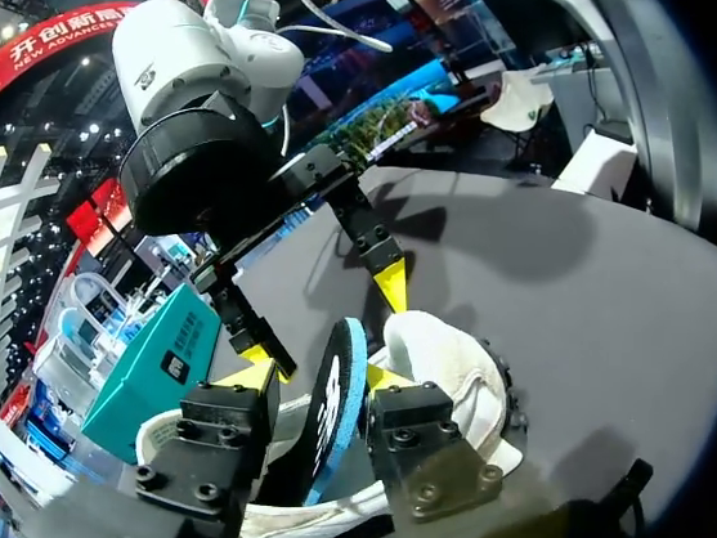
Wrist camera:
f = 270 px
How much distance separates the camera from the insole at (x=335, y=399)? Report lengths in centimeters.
9.4
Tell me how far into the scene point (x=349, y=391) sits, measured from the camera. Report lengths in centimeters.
8.6
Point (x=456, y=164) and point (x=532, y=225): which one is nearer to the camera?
point (x=532, y=225)
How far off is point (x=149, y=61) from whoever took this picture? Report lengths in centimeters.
10.8
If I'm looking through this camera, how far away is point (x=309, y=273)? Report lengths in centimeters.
53.0
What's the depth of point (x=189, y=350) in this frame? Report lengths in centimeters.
44.6
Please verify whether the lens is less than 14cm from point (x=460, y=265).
No.
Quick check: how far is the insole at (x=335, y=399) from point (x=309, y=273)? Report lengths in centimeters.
44.6
